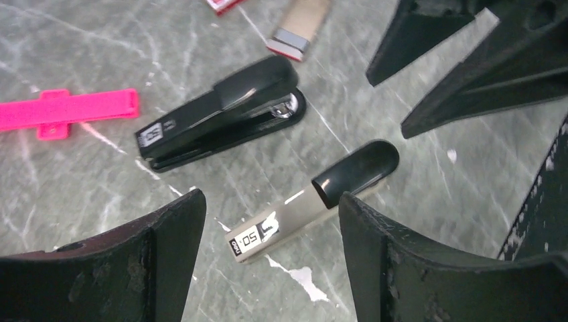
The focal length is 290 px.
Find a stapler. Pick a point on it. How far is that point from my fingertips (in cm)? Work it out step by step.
Where the fingertips would meet: at (271, 196), depth ≈ 14.9 cm
Stapler: at (253, 104), depth ≈ 22.6 cm
Forward = object depth - fingertip depth = 22.6 - 14.9 = 7.7 cm
Right of the fingertips ≈ -1.7 cm
Down from the fingertips ≈ -6.3 cm
Total distance = √(forward² + right² + down²) = √(7.7² + (-1.7)² + (-6.3)²) = 10.1 cm
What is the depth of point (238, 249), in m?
0.219
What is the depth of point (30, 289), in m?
0.049
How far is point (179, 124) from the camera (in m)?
0.230
